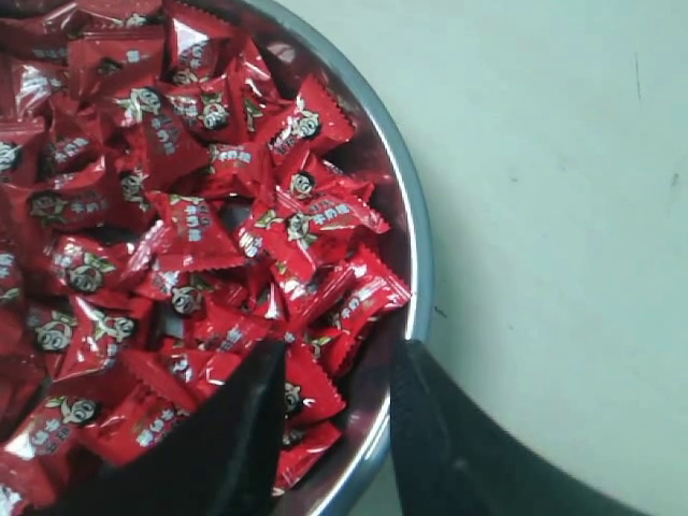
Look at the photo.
Input: Move the jaws to point at the bowl at (x=297, y=53): how far each way?
Output: 1.6 cm left / 6.6 cm up
Input: Tell me the along-axis distance from the gripper's tips to the bowl at (x=297, y=53).
Output: 12.2 cm
